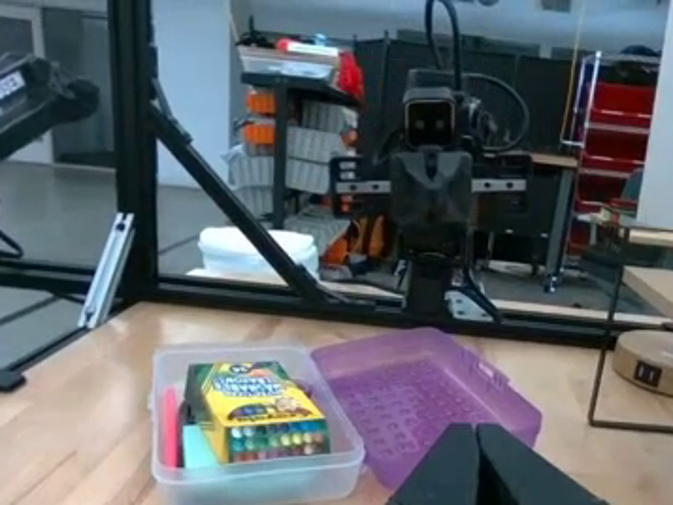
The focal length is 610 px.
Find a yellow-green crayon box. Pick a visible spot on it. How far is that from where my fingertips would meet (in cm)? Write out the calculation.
Where the fingertips would meet: at (471, 445), depth ≈ 10.9 cm
Yellow-green crayon box: at (261, 421), depth ≈ 39.8 cm
Ahead = object depth - fingertip depth = 39.8 - 10.9 = 28.9 cm
Right of the fingertips ≈ -11.0 cm
Down from the fingertips ≈ 3.3 cm
Straight-line distance = sqrt(ahead^2 + right^2 + down^2) = sqrt(28.9^2 + (-11.0)^2 + 3.3^2) = 31.1 cm
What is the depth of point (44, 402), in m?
0.483
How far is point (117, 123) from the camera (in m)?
0.678
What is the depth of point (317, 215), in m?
3.039
